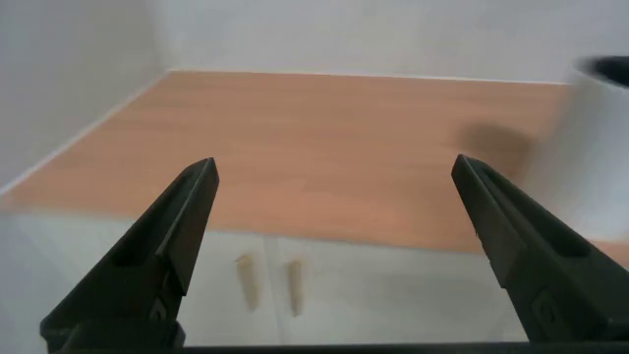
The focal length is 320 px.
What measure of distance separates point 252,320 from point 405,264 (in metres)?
0.366

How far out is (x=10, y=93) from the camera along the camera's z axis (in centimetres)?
54.0

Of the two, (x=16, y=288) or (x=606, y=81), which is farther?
(x=16, y=288)

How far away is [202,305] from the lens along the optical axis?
626mm

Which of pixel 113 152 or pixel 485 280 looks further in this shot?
pixel 113 152

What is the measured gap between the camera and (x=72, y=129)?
0.661m

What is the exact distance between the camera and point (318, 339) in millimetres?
646

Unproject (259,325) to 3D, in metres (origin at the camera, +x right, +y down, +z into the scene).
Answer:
(-0.110, 0.298, 0.660)

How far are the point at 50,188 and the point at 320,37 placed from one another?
2.214 ft

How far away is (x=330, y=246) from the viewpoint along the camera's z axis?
0.426 m

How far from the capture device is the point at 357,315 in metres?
0.568

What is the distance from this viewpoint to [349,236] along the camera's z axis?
16.28 inches

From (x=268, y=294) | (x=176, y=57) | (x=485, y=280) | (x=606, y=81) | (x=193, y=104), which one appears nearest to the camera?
(x=606, y=81)

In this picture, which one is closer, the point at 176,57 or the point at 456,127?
the point at 456,127

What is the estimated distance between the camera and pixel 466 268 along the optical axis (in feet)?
1.400

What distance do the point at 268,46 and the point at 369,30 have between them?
272mm

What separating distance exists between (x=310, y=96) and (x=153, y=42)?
0.483 m

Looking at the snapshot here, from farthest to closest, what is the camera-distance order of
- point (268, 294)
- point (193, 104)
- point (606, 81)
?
point (193, 104)
point (268, 294)
point (606, 81)

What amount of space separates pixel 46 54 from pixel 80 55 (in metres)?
0.072

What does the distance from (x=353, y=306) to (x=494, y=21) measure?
2.401 ft

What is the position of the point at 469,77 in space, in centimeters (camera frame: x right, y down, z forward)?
(41.6, -28.0, 84.2)

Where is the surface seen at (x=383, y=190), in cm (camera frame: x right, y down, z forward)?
(10.6, 1.2, 48.1)

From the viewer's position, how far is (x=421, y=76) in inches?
33.78
